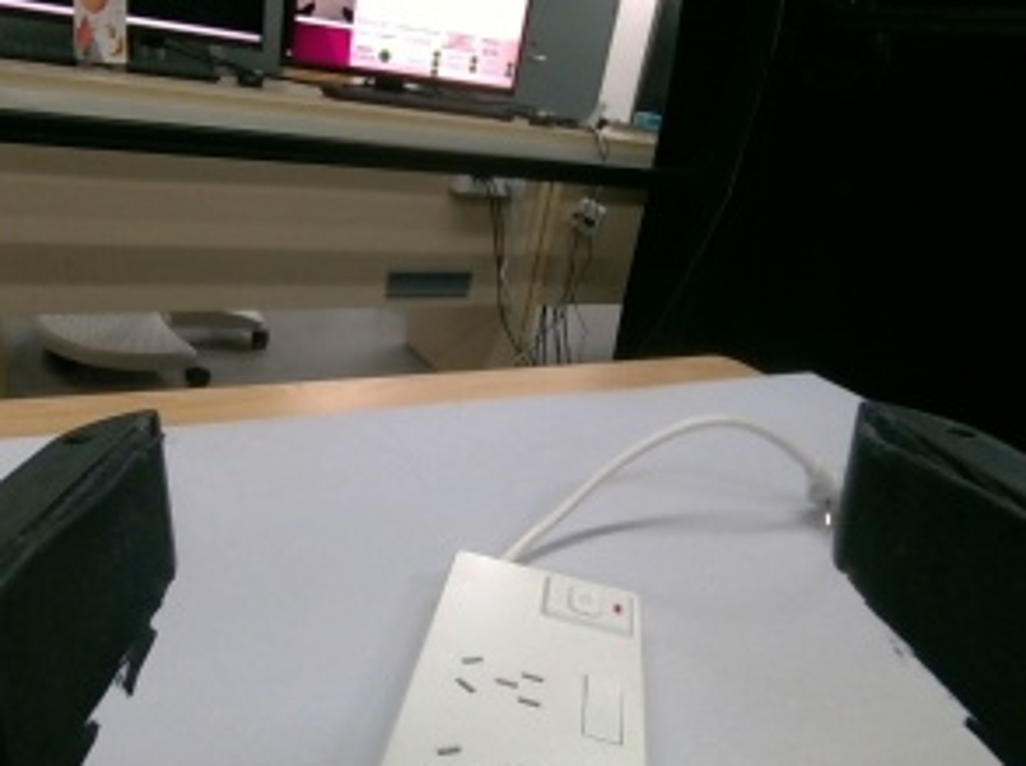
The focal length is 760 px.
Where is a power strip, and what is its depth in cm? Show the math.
Position in the image: (523, 701)
Edges: (411, 683), (642, 683)
Span in pixels = 642 − 411 = 231 px
True span ≈ 8.8 cm
Depth = focal length × true span ÷ span in pixels = 760 × 8.8 ÷ 231 = 29.0 cm
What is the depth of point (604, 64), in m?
2.391
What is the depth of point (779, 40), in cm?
137.1
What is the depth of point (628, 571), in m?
0.395
